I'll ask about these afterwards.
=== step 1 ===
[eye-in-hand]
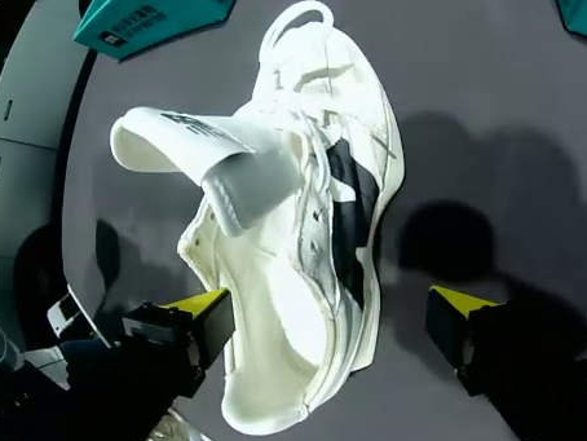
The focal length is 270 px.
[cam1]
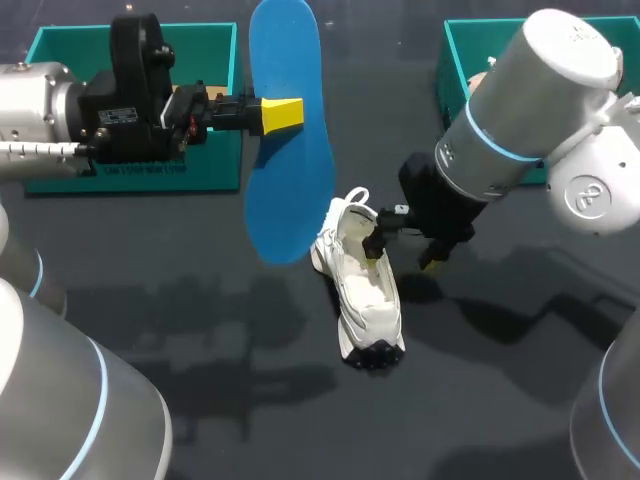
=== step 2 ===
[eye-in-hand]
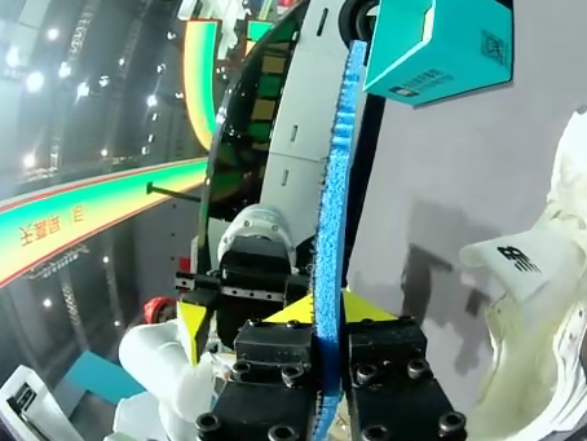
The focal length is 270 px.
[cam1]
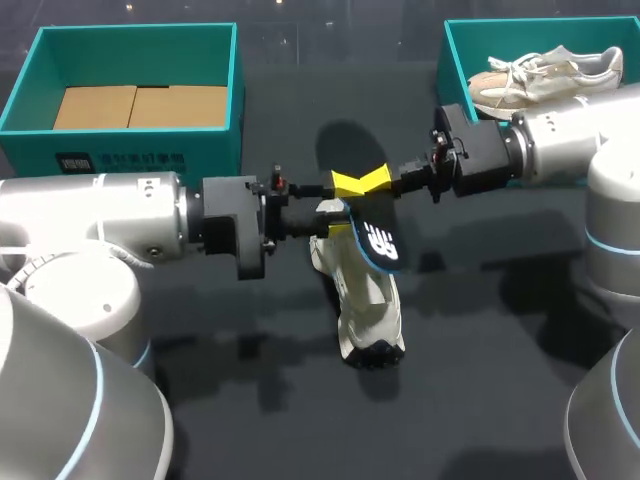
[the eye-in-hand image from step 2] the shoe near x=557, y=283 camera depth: 83mm
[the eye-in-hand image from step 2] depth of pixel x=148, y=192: 5256mm
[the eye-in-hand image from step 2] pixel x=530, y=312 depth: 82mm
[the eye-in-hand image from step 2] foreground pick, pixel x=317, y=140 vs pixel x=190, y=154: pixel x=317, y=140
